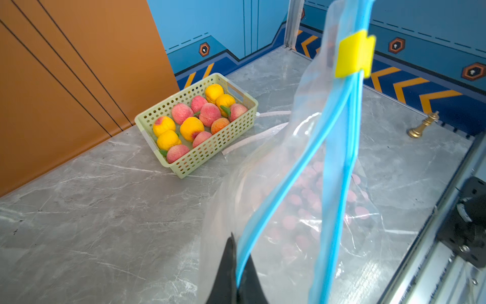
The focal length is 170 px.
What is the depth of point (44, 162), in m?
0.497
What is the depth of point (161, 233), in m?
0.384
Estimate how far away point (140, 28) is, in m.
0.460
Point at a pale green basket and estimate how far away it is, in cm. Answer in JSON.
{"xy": [215, 144], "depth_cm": 45.2}
